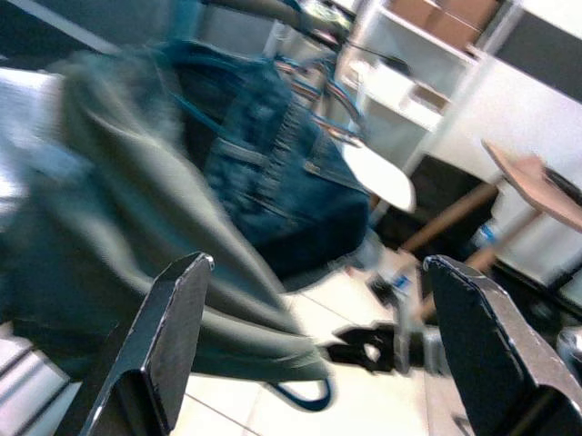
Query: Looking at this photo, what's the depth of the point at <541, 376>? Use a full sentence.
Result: Looking through the camera, the point at <541, 376> is about 6.5cm away.
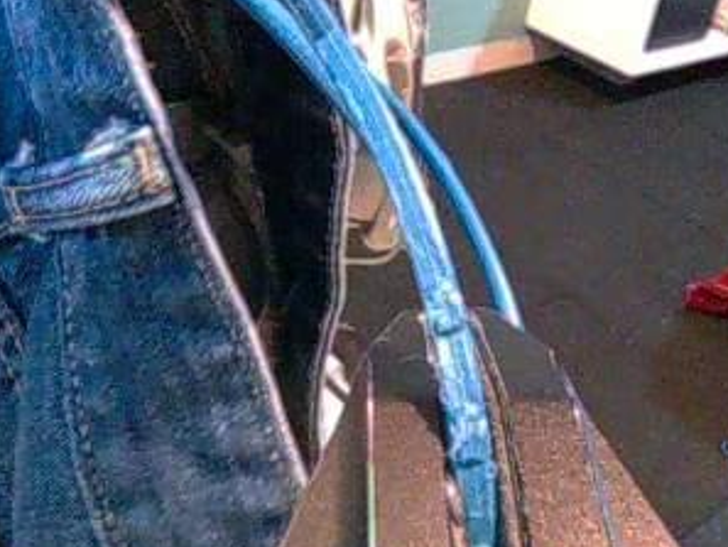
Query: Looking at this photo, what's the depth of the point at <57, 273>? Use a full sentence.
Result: Looking through the camera, the point at <57, 273> is about 17.8cm away.
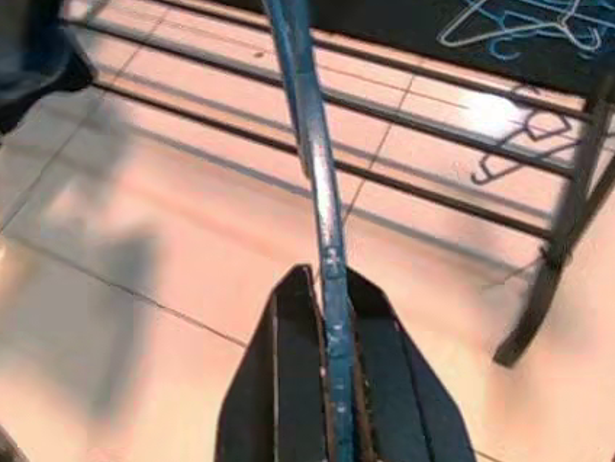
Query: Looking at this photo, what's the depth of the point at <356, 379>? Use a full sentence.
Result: Looking through the camera, the point at <356, 379> is about 7.9cm away.
